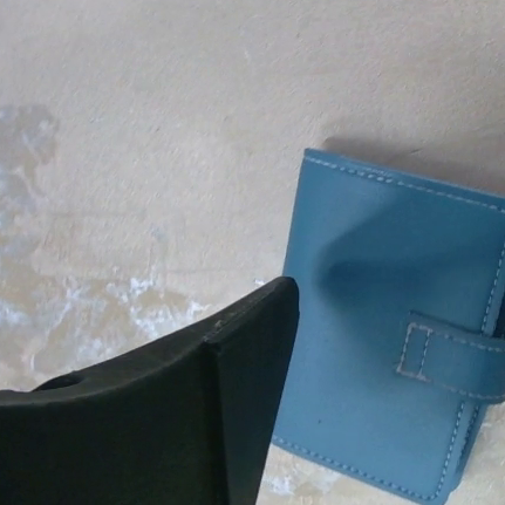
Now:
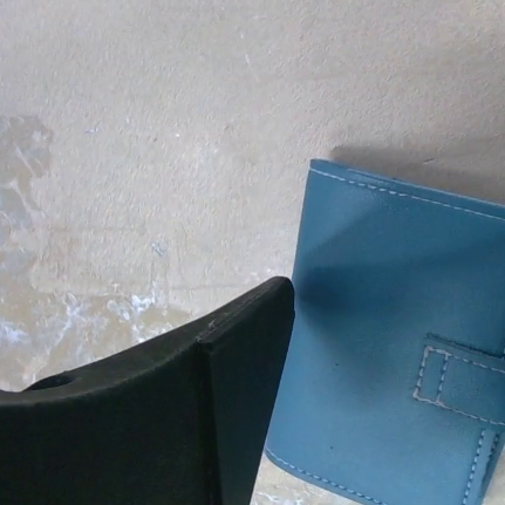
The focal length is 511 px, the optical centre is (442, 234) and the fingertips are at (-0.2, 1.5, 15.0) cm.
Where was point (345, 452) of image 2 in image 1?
[333, 424]
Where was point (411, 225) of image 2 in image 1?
[398, 210]
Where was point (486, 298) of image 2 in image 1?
[467, 278]
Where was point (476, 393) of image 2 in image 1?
[456, 367]
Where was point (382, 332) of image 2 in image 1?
[369, 310]
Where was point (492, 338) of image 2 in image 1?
[471, 315]
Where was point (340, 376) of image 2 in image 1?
[328, 352]
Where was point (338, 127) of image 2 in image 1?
[330, 119]
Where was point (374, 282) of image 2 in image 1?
[363, 264]
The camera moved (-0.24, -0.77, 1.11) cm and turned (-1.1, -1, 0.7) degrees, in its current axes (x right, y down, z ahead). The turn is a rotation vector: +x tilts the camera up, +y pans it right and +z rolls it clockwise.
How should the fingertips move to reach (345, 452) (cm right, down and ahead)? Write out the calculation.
Match in image 1: (333, 424)
Lens distortion: small
With the camera's turn undone = (333, 424) rotated by (1.1, 1, -0.7) degrees = (345, 414)
Disparity in y = 414 - 452 = -38 px
Pixels from centre = 414 - 234 = 180 px
Depth = (focal length * move down - pixels from centre * move ahead) / disparity = (511 * (-0.77) - 180 * 1.11) / (-38) = (-393.47 - 199.8) / (-38) = -593.27 / (-38) = 15.6 cm
Right of the camera = (x - centre x) * depth / focal length = (345 - 442) * 15.6 / 511 = -3.0 cm
Down from the camera = (y - centre y) * depth / focal length = (452 - 234) * 15.6 / 511 = 6.7 cm
From the fingertips = (right, down, depth) - fingertips = (-3.0, 6.7, 15.6) - (-0.2, 1.5, 15.0) = (-2.8, 5.2, 0.6) cm
Between the fingers? no
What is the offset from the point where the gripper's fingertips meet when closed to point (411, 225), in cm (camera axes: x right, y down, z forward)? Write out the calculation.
Match in image 1: (398, 210)
Lens distortion: small
With the camera's turn undone = (398, 210) rotated by (1.1, 1, -0.7) degrees = (407, 201)
Disparity in y = 201 - 225 = -24 px
Pixels from centre = 201 - 234 = -33 px
Depth = (focal length * move down - pixels from centre * move ahead) / disparity = (511 * (-0.77) - (-33) * 1.11) / (-24) = (-393.47 - (-36.63)) / (-24) = -356.84 / (-24) = 14.9 cm
Right of the camera = (x - centre x) * depth / focal length = (411 - 442) * 14.9 / 511 = -0.9 cm
Down from the camera = (y - centre y) * depth / focal length = (225 - 234) * 14.9 / 511 = -0.3 cm
From the fingertips = (right, down, depth) - fingertips = (-0.9, -0.3, 14.9) - (-0.2, 1.5, 15.0) = (-0.7, -1.8, -0.1) cm
Between the fingers? maybe
